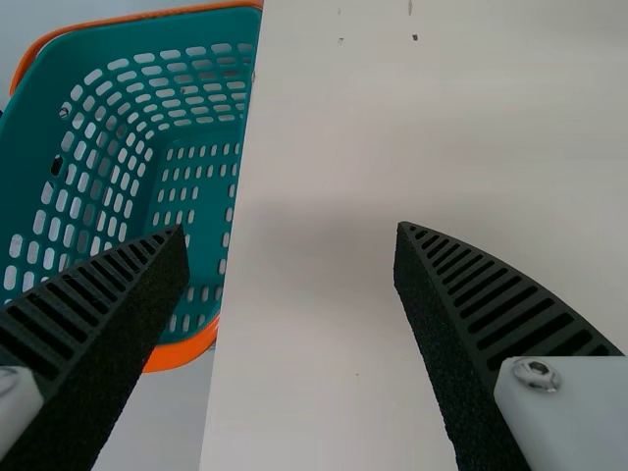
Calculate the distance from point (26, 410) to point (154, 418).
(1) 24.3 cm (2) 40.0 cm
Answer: 2
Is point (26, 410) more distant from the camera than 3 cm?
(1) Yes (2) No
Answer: 1
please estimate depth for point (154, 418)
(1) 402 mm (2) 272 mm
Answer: 1
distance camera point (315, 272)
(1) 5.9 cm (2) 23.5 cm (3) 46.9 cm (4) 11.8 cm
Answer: 2
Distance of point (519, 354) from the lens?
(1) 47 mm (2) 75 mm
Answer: 2
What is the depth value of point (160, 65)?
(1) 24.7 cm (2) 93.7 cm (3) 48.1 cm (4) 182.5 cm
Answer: 3
